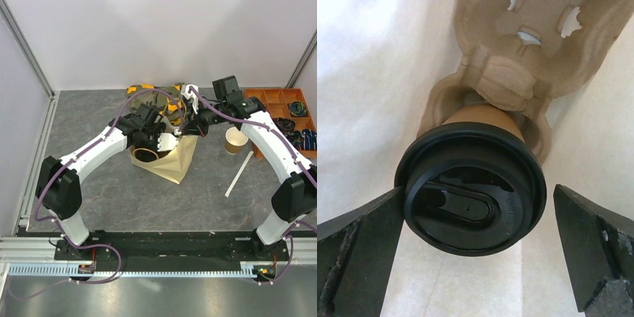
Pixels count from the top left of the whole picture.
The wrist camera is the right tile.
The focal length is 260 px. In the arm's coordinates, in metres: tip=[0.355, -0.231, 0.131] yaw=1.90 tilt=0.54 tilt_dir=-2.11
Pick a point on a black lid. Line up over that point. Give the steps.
Black lid: pixel (465, 208)
Going straight down, the gripper lands at: (479, 191)
Gap right in the picture ≈ -0.003 m
Gap up in the picture ≈ -0.002 m
Picture right, in the arm's axes = (cos(yaw), sin(yaw)) = (cos(1.90), sin(1.90)) = (-0.323, 0.946)
Picture up, in the arm's axes = (-sin(yaw), cos(yaw)) = (-0.946, -0.323)
Move = gap right × picture right + gap up × picture up = -0.003 × (-0.323, 0.946) + (-0.002) × (-0.946, -0.323) = (0.003, -0.002) m
Target = tip + move = (0.355, -0.231) + (0.003, -0.002) = (0.358, -0.233) m
Length of the move = √(0.003² + (-0.002)²) = 0.004 m
Lined up before the move (within 0.02 m)? 0.004 < 0.02, so yes
